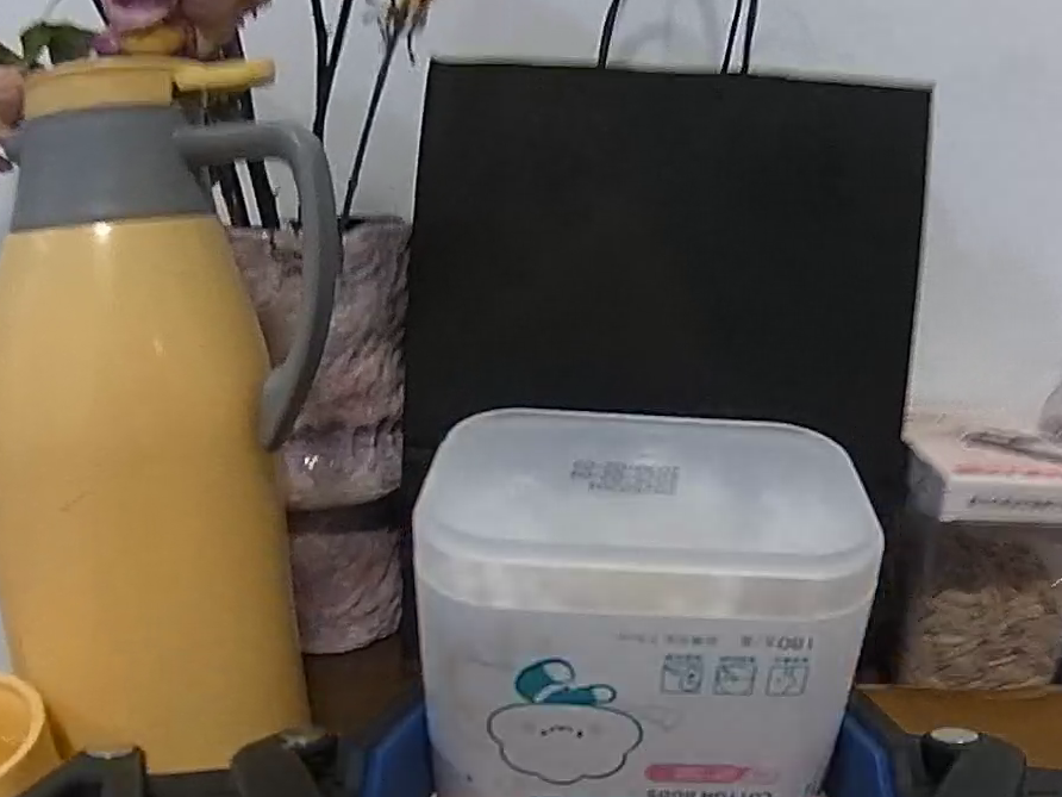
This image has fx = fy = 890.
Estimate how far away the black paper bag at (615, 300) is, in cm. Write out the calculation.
True size ≈ 24.6 cm
Edge pixels: (408, 289), (915, 316)
Apparent size = √((915 − 408)² + (316 − 289)²) = 508 px
Depth = focal length × true size ÷ apparent size = 890 × 24.6 ÷ 508 = 43.1 cm
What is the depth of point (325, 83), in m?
0.355
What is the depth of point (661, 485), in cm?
10.7
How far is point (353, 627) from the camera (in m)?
0.478
